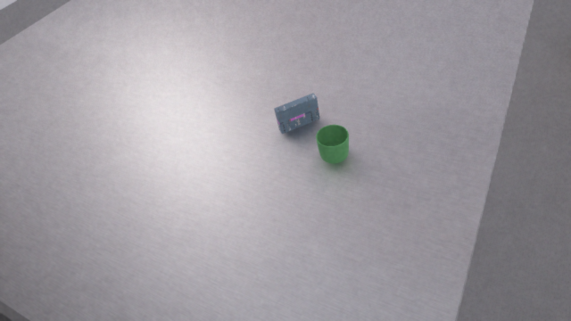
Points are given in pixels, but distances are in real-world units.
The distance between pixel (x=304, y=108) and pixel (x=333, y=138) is 0.087 m.
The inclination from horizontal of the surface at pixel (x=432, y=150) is 0 degrees.
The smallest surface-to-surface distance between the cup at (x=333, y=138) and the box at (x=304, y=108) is 0.074 m.
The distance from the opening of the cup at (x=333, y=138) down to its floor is 0.038 m.
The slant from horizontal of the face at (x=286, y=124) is 90 degrees.
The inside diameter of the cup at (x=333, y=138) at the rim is 0.056 m.
